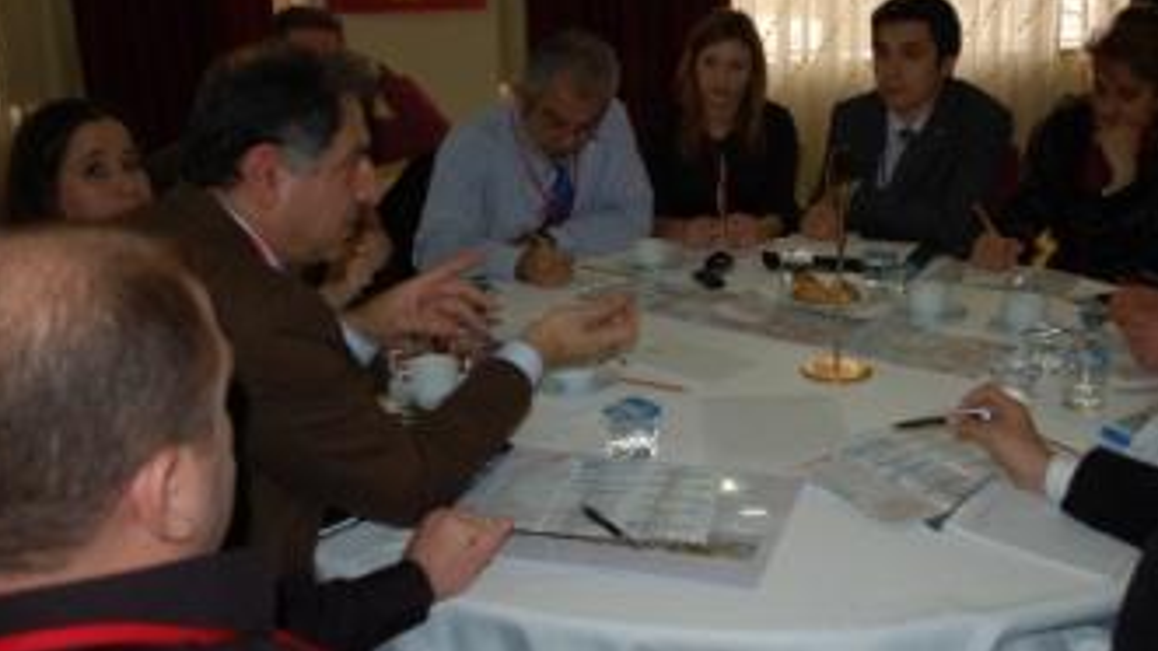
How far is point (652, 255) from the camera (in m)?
2.558
